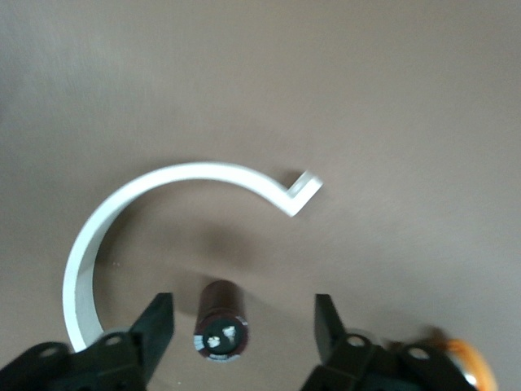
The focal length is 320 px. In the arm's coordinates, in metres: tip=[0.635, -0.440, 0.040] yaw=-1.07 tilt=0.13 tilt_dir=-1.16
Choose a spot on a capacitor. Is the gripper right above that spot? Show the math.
Capacitor: at (221, 320)
Where the gripper would land: (242, 316)
Gap right in the picture ~ -0.012 m
Gap up in the picture ~ 0.000 m
Picture right, in the arm's axes = (cos(yaw), sin(yaw)) = (cos(-1.07), sin(-1.07)) = (0.480, -0.877)
Picture up, in the arm's axes = (-sin(yaw), cos(yaw)) = (0.877, 0.480)
Move = gap right * picture right + gap up * picture up = -0.012 * (0.480, -0.877) + 0.000 * (0.877, 0.480) = (-0.006, 0.011) m
New position = tip + move = (0.635, -0.440) + (-0.006, 0.011) = (0.629, -0.429) m
Length of the move = sqrt((-0.006)**2 + 0.011**2) = 0.013 m
Lined up (within 0.02 m)? 0.013 < 0.02, so yes
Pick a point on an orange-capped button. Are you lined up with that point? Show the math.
Orange-capped button: at (468, 365)
Where the gripper would land: (242, 316)
Gap right in the picture ~ 0.147 m
Gap up in the picture ~ -0.053 m
Picture right, in the arm's axes = (cos(yaw), sin(yaw)) = (cos(-1.07), sin(-1.07)) = (0.480, -0.877)
Picture up, in the arm's axes = (-sin(yaw), cos(yaw)) = (0.877, 0.480)
Move = gap right * picture right + gap up * picture up = 0.147 * (0.480, -0.877) + (-0.053) * (0.877, 0.480) = (0.024, -0.154) m
New position = tip + move = (0.635, -0.440) + (0.024, -0.154) = (0.659, -0.594) m
Length of the move = sqrt(0.024**2 + (-0.154)**2) = 0.156 m
Lined up (within 0.02 m)? 0.156 >= 0.02, so no
